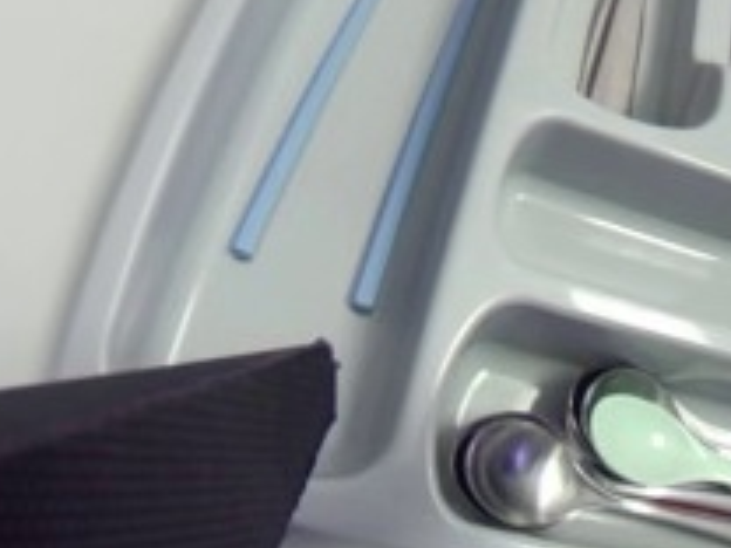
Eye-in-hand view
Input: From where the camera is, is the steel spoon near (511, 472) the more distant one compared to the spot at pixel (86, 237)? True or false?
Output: False
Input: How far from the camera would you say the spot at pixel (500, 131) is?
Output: About 0.203 meters
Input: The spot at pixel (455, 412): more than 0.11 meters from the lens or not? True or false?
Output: True
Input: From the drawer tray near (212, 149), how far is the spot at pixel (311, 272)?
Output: About 0.045 meters
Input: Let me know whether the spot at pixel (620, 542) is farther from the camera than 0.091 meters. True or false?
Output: True
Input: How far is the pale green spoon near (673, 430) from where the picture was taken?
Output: About 0.210 meters
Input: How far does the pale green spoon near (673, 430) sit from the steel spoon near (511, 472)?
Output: About 0.051 meters
